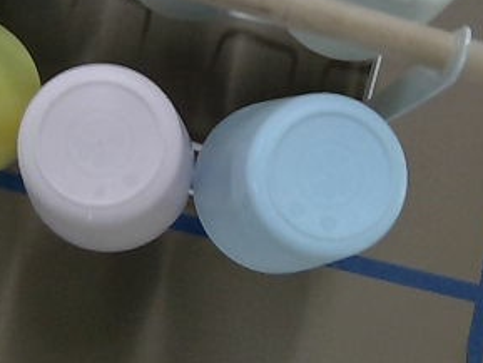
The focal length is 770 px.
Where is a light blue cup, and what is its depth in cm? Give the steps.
Location: (299, 176)
Endpoints: (279, 101), (320, 265)
Size in pixels = √((320 − 279)² + (265 − 101)²) = 169 px
Physical size ≈ 5.9 cm
Depth = focal length × physical size ÷ size in pixels = 770 × 5.9 ÷ 169 = 26.9 cm
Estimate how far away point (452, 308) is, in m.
0.411
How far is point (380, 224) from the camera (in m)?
0.263
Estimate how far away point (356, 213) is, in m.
0.263
